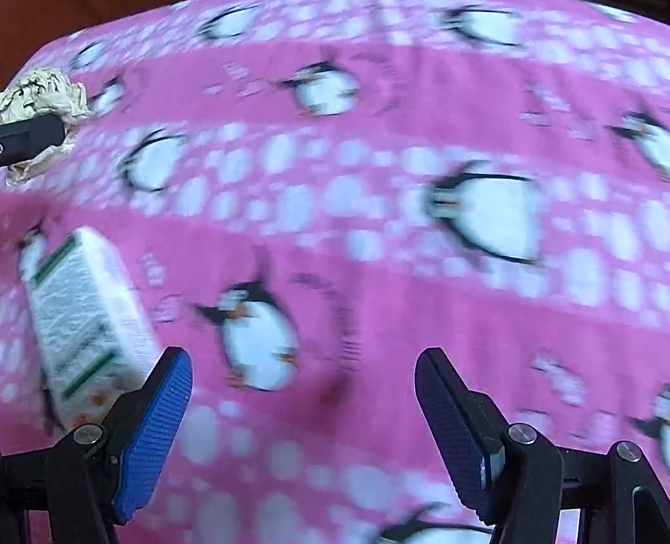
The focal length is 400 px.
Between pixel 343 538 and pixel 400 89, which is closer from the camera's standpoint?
pixel 343 538

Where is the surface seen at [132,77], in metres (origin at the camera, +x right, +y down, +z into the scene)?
(-0.162, -0.158, 0.262)

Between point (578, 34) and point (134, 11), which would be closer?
point (578, 34)

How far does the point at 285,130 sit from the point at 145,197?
8.9 centimetres

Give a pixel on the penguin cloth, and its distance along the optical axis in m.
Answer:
(423,184), 0.170 m

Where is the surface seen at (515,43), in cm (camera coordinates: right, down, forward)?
(11.1, -13.3, 18.9)

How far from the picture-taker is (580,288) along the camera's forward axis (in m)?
0.138

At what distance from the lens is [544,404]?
0.414 feet

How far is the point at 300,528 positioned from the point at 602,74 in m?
0.270

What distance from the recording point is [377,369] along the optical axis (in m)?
0.146

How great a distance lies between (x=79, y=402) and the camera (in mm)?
135

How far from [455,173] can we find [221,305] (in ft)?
0.394

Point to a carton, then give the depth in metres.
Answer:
(83,319), 0.150 metres

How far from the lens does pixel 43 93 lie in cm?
13.2

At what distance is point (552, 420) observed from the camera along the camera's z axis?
0.123 metres

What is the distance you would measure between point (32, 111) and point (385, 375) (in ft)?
0.632

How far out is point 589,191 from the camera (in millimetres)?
150

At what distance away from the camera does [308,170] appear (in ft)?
0.613

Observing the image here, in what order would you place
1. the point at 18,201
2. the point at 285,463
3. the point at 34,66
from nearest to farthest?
1. the point at 285,463
2. the point at 18,201
3. the point at 34,66
